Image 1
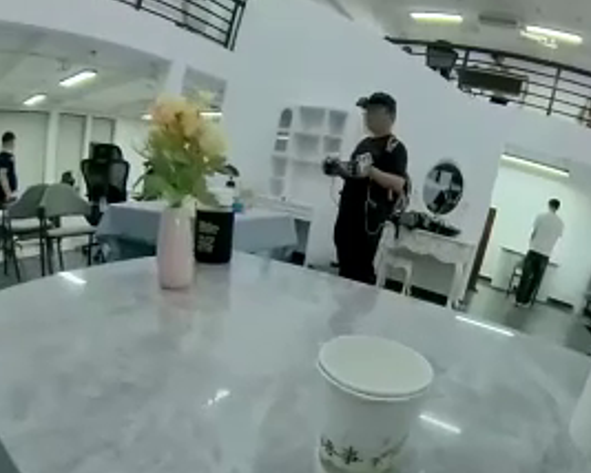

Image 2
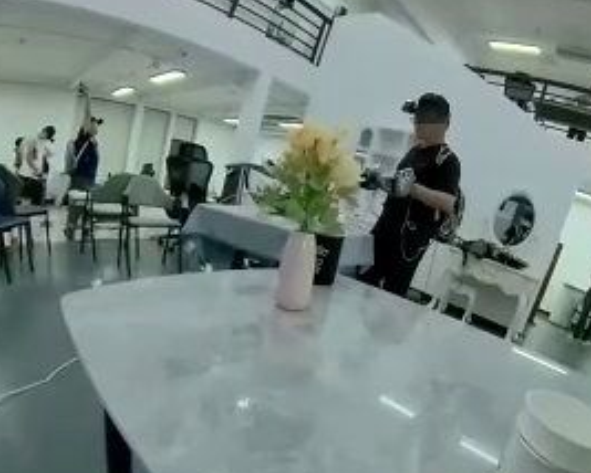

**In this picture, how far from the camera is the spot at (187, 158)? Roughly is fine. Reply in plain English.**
The camera sees the spot at (187, 158) at a depth of 343 cm.

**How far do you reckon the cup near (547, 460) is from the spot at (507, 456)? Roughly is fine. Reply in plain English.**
The distance from the cup near (547, 460) to the spot at (507, 456) is 3 cm.

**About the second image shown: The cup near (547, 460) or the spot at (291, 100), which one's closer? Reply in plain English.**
Between the spot at (291, 100) and the cup near (547, 460), the one closer to the camera is the cup near (547, 460).

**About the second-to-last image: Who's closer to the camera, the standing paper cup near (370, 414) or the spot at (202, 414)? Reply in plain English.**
Looking at the standing paper cup near (370, 414) and the spot at (202, 414), the camera sits closer to the standing paper cup near (370, 414).

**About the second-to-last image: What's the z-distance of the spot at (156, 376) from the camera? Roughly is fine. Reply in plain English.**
The depth at the spot at (156, 376) is 29 cm.

